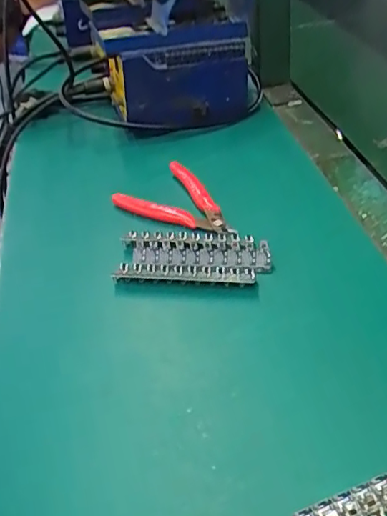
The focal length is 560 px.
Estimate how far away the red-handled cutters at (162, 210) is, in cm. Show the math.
Opposite edges: (111, 200), (227, 227)
Real size ≈ 10.5 cm
Size in the image = √((227 − 111)² + (227 − 200)²) = 119 px
Depth = focal length × real size ÷ size in the image = 560 × 10.5 ÷ 119 = 49.4 cm
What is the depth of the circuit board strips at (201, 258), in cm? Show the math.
Opposite edges: (119, 264), (271, 270)
Real size ≈ 12.0 cm
Size in the image = √((271 − 119)² + (270 − 264)²) = 152 px
Depth = focal length × real size ÷ size in the image = 560 × 12.0 ÷ 152 = 44.2 cm
